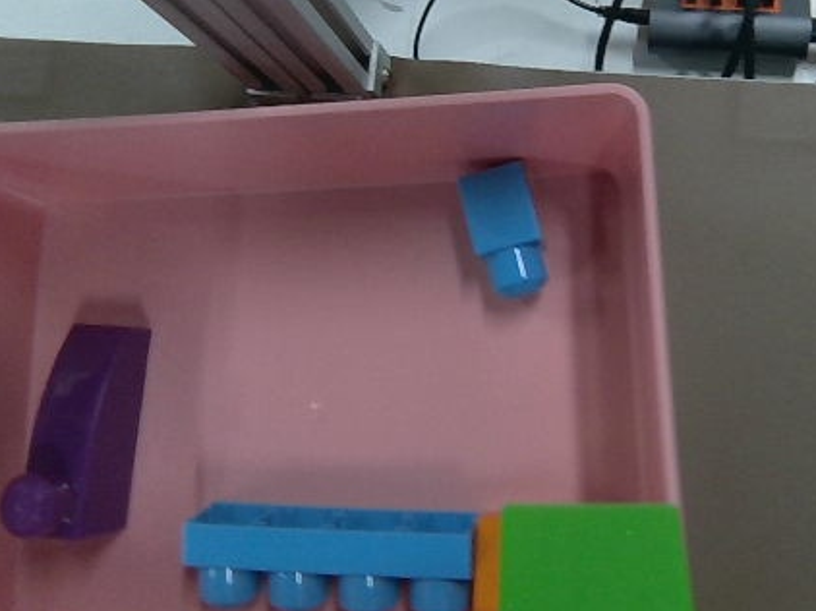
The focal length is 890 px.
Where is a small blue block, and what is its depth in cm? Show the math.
Pixel: (499, 203)
Edges: (489, 169), (521, 297)
Span in the image = sqrt((521 - 489)**2 + (297 - 169)**2) = 132 px
Physical span ~ 6.1 cm
Distance from the camera = focal length * physical span / span in the image = 890 * 6.1 / 132 = 41.1 cm
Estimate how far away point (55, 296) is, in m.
0.459
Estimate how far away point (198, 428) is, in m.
0.437
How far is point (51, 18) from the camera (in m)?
0.618
